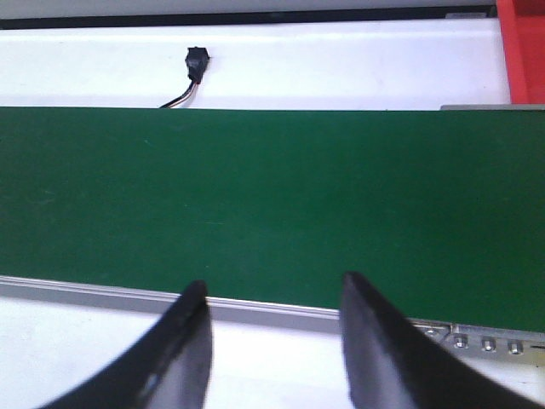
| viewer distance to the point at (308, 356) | 30.3 cm. |
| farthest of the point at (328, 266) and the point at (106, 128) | The point at (106, 128). |
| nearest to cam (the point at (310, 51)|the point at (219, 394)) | The point at (219, 394). |
